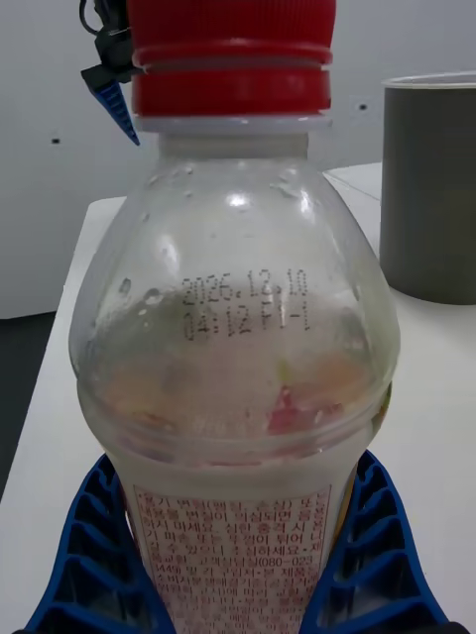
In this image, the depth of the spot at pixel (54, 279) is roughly 179.4 centimeters.
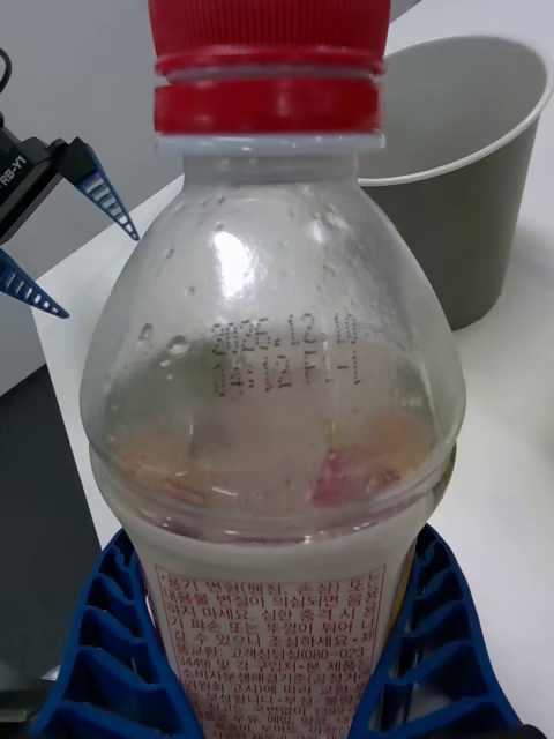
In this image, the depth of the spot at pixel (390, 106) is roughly 46.6 centimeters.
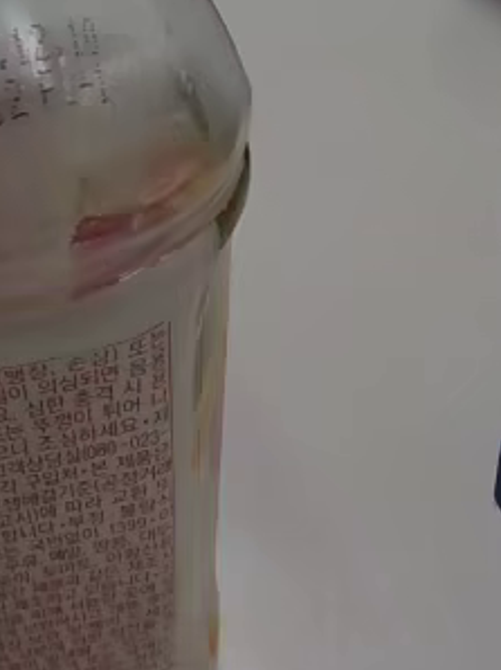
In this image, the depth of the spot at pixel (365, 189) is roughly 34.5 centimeters.
